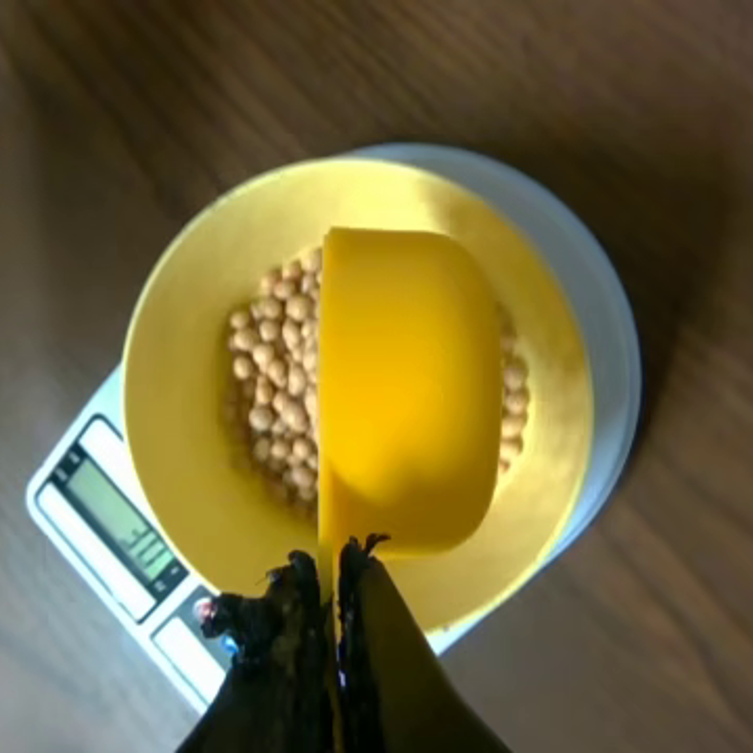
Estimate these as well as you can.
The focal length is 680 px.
Which is closer to the camera if you compare the pale-yellow bowl and the scale? -> The pale-yellow bowl
Can you estimate how long the bright yellow scoop seen at (411,346) is in cm? -> 5.7 cm
What's the 3D distance the scale seen at (90,511) to the bright yellow scoop seen at (411,346) in cm? -> 19.4 cm
